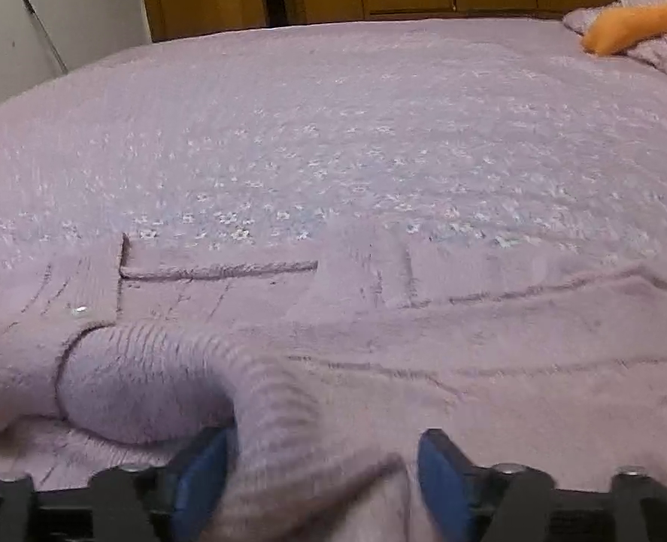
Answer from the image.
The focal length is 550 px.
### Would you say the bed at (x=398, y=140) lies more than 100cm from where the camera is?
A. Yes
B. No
B.

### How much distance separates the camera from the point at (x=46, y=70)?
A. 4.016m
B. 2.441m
B.

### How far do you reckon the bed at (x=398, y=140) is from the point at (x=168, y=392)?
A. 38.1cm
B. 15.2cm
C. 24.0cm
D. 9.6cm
A.

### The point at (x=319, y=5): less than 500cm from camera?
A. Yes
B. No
A.

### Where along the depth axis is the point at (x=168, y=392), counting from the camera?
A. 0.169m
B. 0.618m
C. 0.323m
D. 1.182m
A.

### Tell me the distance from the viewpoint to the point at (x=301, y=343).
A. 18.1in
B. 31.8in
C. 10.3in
C.

